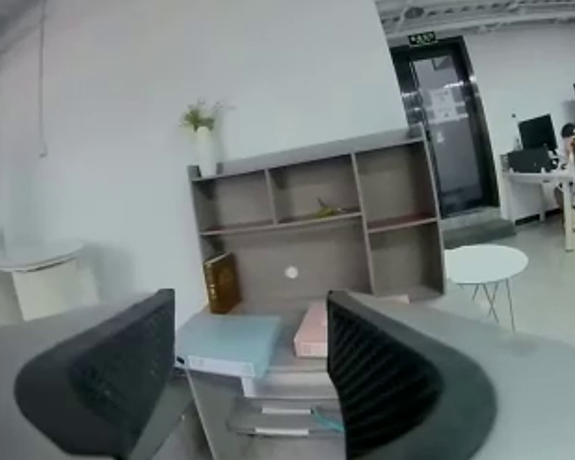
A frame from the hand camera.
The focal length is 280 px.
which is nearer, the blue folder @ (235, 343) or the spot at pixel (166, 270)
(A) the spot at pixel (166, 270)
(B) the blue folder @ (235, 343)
(B)
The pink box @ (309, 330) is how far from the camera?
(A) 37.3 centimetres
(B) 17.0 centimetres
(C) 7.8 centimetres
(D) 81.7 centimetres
(D)
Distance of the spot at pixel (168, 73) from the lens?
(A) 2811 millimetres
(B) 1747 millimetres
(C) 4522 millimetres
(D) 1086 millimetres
(D)
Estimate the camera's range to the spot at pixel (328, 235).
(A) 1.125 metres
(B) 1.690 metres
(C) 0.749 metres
(A)
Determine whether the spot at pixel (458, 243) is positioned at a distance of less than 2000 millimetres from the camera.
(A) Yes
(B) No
(B)
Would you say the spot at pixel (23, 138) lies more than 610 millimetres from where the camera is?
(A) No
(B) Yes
(B)
